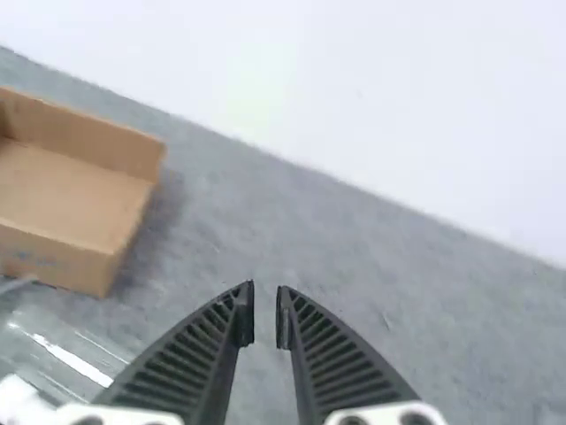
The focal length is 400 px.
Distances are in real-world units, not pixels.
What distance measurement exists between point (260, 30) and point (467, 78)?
237mm

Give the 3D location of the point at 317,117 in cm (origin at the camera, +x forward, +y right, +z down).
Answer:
(49.9, 3.3, -12.0)

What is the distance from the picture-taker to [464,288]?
18.09 inches

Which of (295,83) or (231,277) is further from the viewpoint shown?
(295,83)

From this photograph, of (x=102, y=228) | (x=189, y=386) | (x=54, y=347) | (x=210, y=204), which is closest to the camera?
(x=189, y=386)

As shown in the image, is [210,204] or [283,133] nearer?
[210,204]

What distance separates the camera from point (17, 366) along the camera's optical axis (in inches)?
9.64

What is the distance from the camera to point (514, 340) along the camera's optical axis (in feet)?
1.392

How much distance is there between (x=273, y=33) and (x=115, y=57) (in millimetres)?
190

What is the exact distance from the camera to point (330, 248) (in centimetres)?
43.0

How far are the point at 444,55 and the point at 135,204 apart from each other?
1.180 feet

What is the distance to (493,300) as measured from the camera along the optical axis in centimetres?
46.1

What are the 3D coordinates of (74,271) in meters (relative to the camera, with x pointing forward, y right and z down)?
(0.287, -0.155, 0.041)

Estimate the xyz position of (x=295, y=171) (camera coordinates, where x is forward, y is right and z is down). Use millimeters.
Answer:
(516, 6, -55)

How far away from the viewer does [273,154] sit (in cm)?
52.9

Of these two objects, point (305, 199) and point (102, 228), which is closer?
point (102, 228)

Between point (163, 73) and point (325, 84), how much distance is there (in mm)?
194

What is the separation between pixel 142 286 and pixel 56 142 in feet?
0.585

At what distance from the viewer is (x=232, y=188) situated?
444mm

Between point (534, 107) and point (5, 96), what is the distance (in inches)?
21.19

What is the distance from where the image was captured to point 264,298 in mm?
350

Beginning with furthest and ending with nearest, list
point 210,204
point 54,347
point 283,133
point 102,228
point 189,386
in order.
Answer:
1. point 283,133
2. point 210,204
3. point 102,228
4. point 54,347
5. point 189,386

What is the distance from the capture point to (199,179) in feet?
1.427
